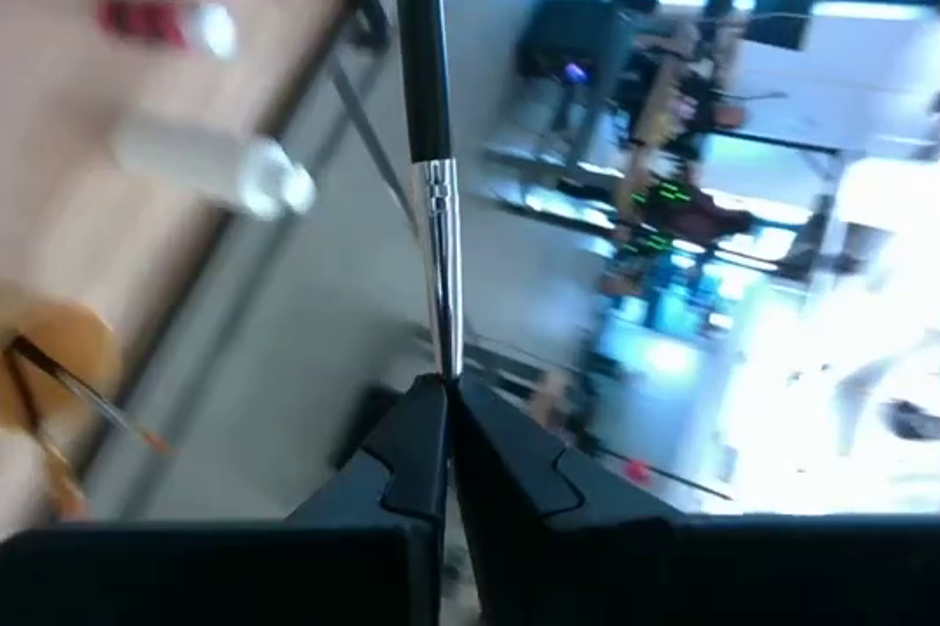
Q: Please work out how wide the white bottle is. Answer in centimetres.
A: about 4.6 centimeters
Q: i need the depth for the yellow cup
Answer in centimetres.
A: about 33.6 centimeters
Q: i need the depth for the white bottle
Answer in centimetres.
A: about 38.4 centimeters
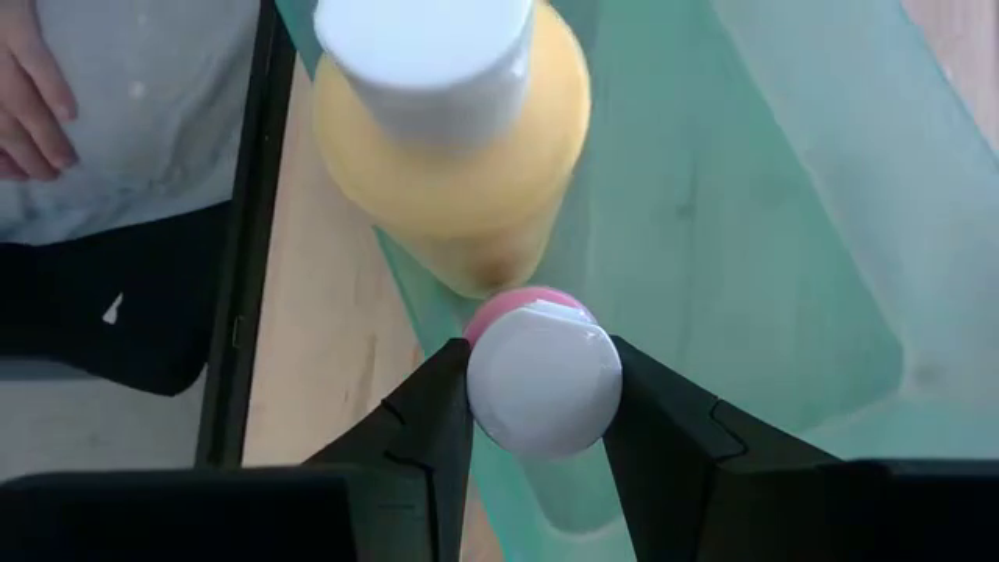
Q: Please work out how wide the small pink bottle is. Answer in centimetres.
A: about 2.7 centimeters
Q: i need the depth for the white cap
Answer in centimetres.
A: about 8.8 centimeters
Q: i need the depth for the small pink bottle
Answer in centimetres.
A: about 9.1 centimeters
